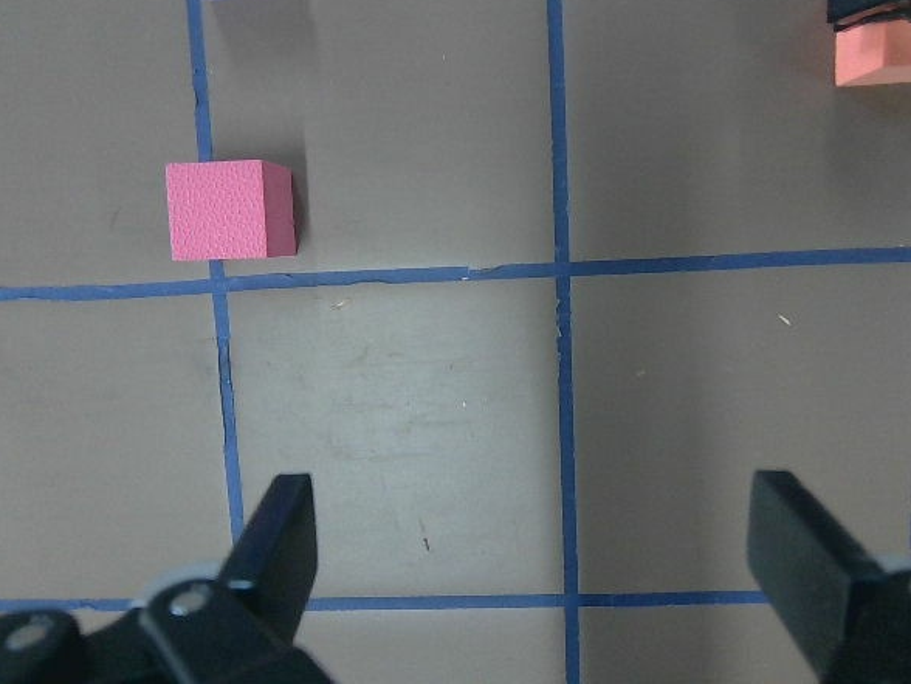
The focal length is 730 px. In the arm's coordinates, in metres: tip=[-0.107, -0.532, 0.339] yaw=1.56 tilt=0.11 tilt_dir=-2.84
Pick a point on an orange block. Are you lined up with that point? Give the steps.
Orange block: at (880, 51)
Going straight down, the gripper lands at: (525, 317)
Gap right in the picture ≈ 0.202 m
Gap up in the picture ≈ 0.157 m
Picture right, in the arm's axes = (cos(yaw), sin(yaw)) = (cos(1.56), sin(1.56)) = (0.011, 1.000)
Picture up, in the arm's axes = (-sin(yaw), cos(yaw)) = (-1.000, 0.011)
Move = gap right * picture right + gap up * picture up = 0.202 * (0.011, 1.000) + 0.157 * (-1.000, 0.011) = (-0.155, 0.204) m
Goal = tip + move = (-0.107, -0.532) + (-0.155, 0.204) = (-0.262, -0.328) m
Distance to move = sqrt((-0.155)^2 + 0.204^2) = 0.256 m
Lined up (within 0.02 m)? 0.256 >= 0.02, so no
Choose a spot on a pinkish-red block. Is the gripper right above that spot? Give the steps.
Pinkish-red block: at (230, 210)
Going straight down, the gripper lands at: (525, 317)
Gap right in the picture ≈ -0.180 m
Gap up in the picture ≈ 0.074 m
Picture right, in the arm's axes = (cos(yaw), sin(yaw)) = (cos(1.56), sin(1.56)) = (0.011, 1.000)
Picture up, in the arm's axes = (-sin(yaw), cos(yaw)) = (-1.000, 0.011)
Move = gap right * picture right + gap up * picture up = -0.180 * (0.011, 1.000) + 0.074 * (-1.000, 0.011) = (-0.076, -0.179) m
Goal = tip + move = (-0.107, -0.532) + (-0.076, -0.179) = (-0.183, -0.711) m
Distance to move = sqrt((-0.076)^2 + (-0.179)^2) = 0.194 m
Lined up (within 0.02 m)? 0.194 >= 0.02, so no
